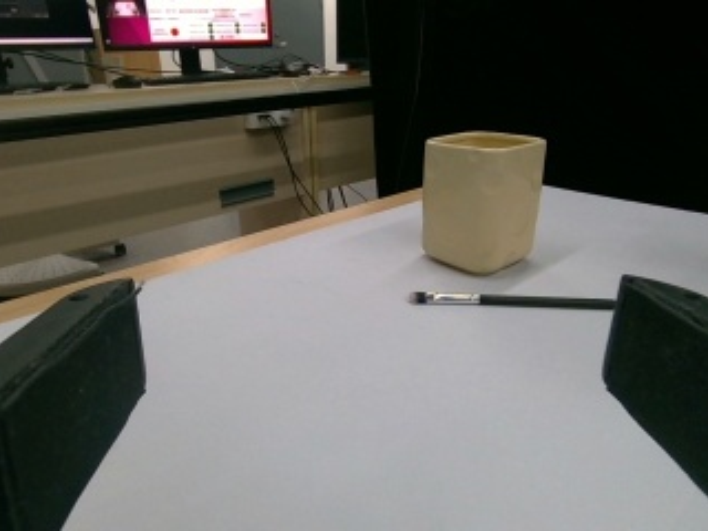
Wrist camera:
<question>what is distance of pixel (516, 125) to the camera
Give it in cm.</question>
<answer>About 129 cm</answer>
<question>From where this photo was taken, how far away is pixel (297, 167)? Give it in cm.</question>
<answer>About 176 cm</answer>
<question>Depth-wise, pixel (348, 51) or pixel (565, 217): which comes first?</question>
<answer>Pixel (565, 217)</answer>
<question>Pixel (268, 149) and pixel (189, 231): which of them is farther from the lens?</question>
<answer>Pixel (189, 231)</answer>
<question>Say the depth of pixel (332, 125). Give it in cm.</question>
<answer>About 180 cm</answer>
